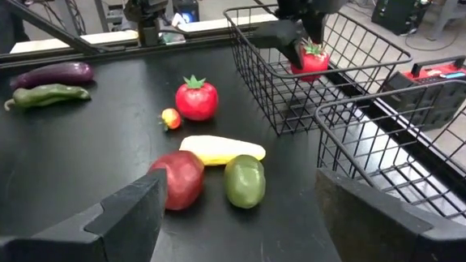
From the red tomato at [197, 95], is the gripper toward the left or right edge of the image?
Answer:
Right.
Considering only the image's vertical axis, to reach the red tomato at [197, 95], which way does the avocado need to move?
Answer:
Up.
